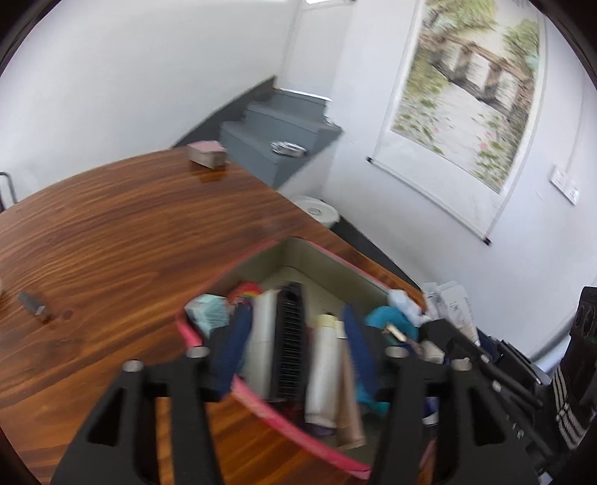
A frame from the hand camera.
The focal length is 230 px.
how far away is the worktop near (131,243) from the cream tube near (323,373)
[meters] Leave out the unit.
0.323

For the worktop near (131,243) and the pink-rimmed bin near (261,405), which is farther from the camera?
worktop

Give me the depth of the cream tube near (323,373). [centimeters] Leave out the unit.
15.6

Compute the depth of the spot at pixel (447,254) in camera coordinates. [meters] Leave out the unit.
0.974

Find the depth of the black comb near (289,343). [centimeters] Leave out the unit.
16.4

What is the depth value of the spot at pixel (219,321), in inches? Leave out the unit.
6.7

